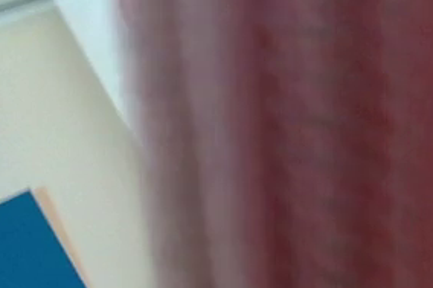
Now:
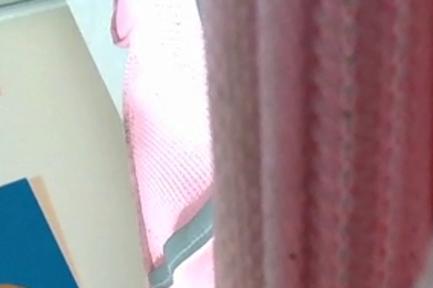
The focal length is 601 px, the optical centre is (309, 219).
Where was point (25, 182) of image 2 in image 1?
[28, 194]
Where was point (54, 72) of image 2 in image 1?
[48, 77]
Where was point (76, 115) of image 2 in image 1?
[75, 120]
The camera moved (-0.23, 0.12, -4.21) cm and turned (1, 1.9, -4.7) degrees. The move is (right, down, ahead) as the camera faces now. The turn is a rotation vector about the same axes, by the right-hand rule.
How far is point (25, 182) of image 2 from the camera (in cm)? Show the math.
Same point in image 1: (28, 194)
Lens distortion: small
Without the rotation = (28, 194) rotated by (-1, -1.9, 4.7) degrees = (6, 180)
Parallax in x = 6 - 25 = -19 px
Pixels from centre = 6 - 309 = -303 px
Depth = (focal length * move right - pixels from centre * move ahead) / parallax = (601 * (-0.23) - (-303) * (-4.21)) / (-19) = (-138.23 - 1275.63) / (-19) = -1413.86 / (-19) = 74.4 cm
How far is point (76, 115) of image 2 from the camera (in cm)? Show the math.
Same point in image 1: (75, 120)
Lens distortion: small
Without the rotation = (75, 120) rotated by (-1, -1.9, 4.7) degrees = (61, 110)
Parallax in x = 61 - 76 = -15 px
Pixels from centre = 61 - 309 = -248 px
Depth = (focal length * move right - pixels from centre * move ahead) / parallax = (601 * (-0.23) - (-248) * (-4.21)) / (-15) = (-138.23 - 1044.08) / (-15) = -1182.31 / (-15) = 78.8 cm
